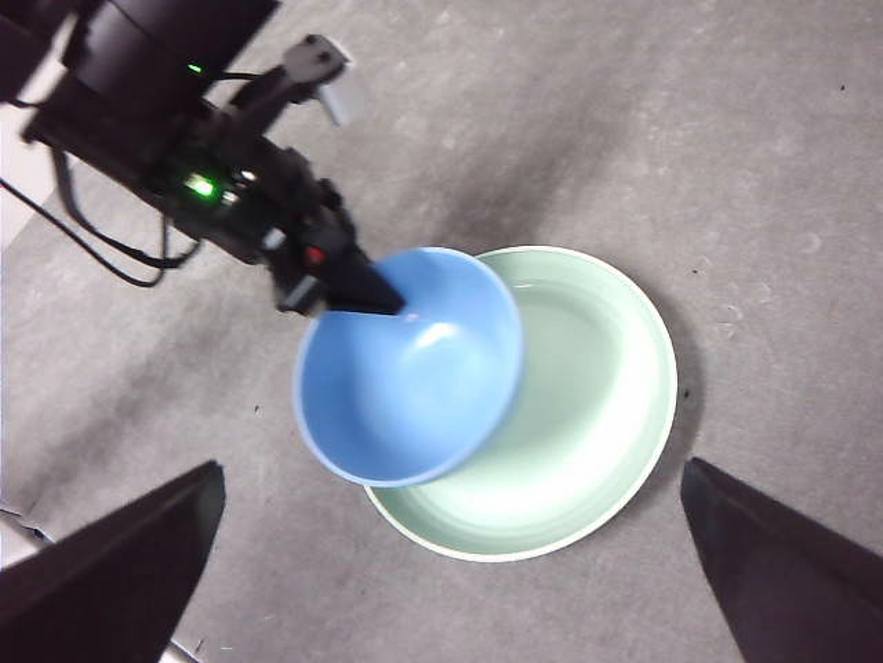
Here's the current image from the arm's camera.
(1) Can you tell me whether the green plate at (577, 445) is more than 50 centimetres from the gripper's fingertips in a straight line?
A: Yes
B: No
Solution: B: No
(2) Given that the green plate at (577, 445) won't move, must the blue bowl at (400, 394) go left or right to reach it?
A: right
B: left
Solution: A: right
